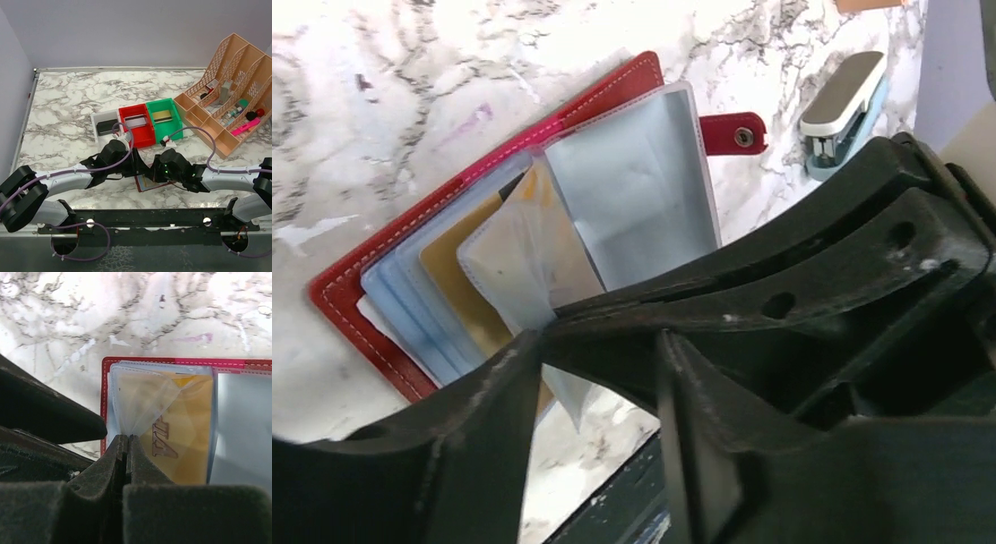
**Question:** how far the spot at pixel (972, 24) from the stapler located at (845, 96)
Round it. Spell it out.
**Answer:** Thirty centimetres.

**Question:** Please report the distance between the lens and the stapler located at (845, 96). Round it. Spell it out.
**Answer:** Thirty-five centimetres.

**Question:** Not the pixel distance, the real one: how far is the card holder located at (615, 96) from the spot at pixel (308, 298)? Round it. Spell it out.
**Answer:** Fourteen centimetres.

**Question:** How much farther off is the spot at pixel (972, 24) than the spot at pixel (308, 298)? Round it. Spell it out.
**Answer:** Thirty-eight centimetres.

